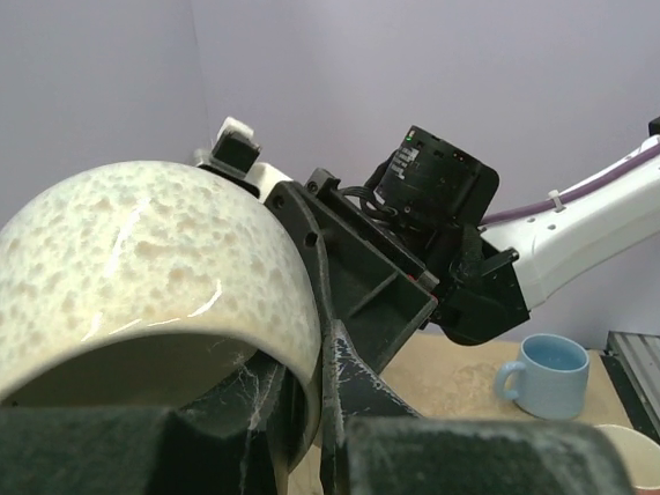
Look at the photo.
- Need depth of pixel (288, 255) from the camera. (in millimeters)
- Maybe 125 mm.
- Need depth of pixel (527, 221) from the camera. (in millimeters)
- Maybe 344 mm.
- Need depth of pixel (141, 281) from the camera. (in millimeters)
- Maybe 91 mm.
